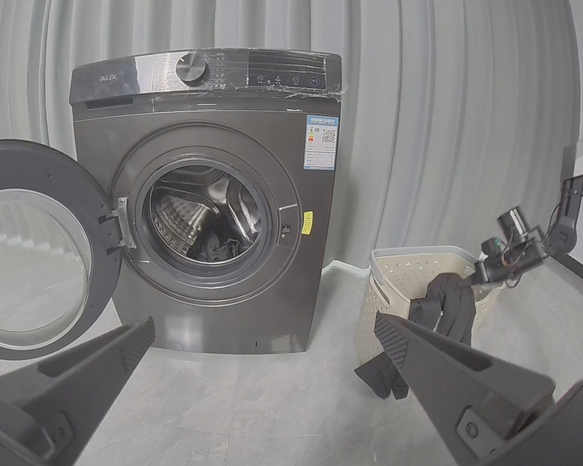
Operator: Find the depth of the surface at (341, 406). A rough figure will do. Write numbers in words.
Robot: Fifty-nine centimetres
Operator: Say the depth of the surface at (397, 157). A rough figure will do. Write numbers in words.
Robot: One hundred two centimetres
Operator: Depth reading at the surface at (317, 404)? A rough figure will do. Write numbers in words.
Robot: Sixty centimetres
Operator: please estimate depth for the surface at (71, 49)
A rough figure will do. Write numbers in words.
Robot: Fifty-five centimetres
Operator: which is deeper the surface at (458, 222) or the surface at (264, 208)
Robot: The surface at (458, 222)
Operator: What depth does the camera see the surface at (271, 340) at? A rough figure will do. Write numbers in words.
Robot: Seventy centimetres
